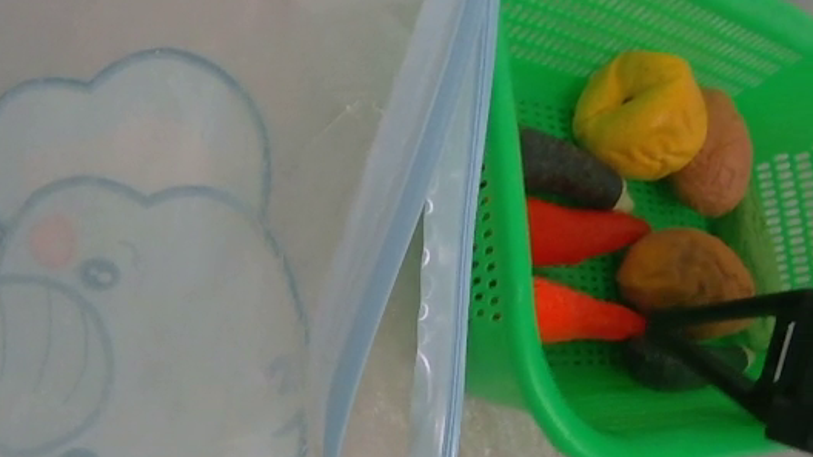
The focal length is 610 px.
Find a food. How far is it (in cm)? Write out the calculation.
Location: (641, 114)
Edge pixels: (593, 74), (699, 151)
Apparent size = √((699 − 593)² + (151 − 74)²) = 131 px
Real size ≈ 7.8 cm
Distance = focal length × real size ÷ apparent size = 610 × 7.8 ÷ 131 = 36.3 cm
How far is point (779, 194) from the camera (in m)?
0.445
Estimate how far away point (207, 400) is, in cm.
25.8
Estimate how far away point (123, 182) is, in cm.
25.6
